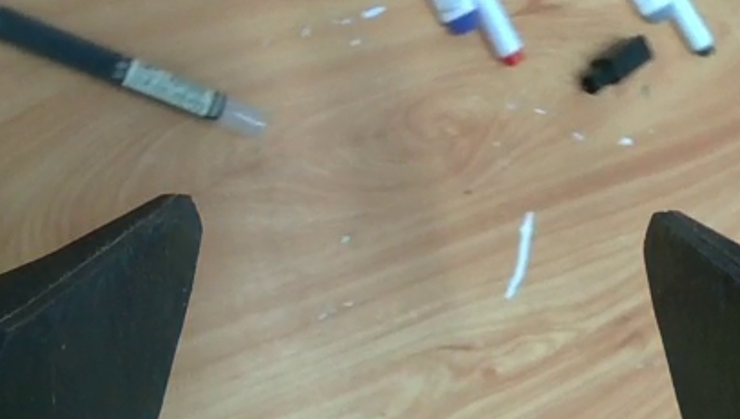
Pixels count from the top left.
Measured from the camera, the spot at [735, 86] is 354 millimetres away.
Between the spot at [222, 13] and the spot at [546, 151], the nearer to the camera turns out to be the spot at [222, 13].
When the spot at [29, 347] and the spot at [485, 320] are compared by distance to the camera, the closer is the spot at [29, 347].
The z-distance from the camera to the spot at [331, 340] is 263 millimetres.
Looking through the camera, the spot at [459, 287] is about 286 millimetres away.
